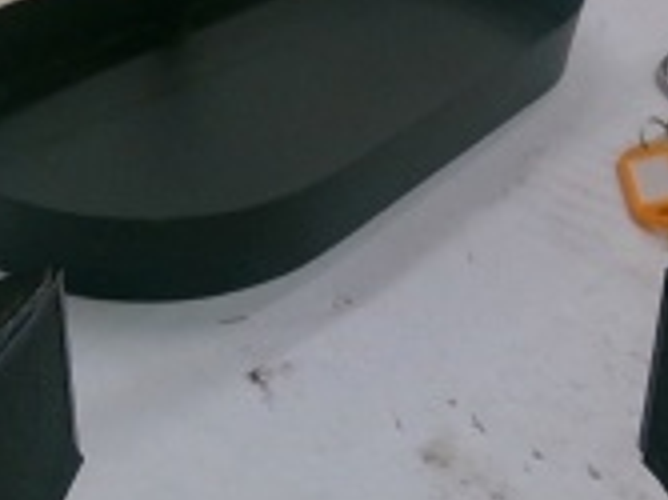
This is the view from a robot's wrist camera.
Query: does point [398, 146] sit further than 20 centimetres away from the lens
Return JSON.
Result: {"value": true}
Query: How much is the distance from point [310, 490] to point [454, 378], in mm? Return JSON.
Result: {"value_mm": 55}
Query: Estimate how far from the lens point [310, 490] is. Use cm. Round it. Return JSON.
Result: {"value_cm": 20}
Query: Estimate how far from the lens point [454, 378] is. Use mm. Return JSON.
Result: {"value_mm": 237}
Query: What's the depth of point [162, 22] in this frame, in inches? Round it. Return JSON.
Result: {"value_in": 15}
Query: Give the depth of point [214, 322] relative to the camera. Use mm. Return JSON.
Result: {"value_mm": 246}
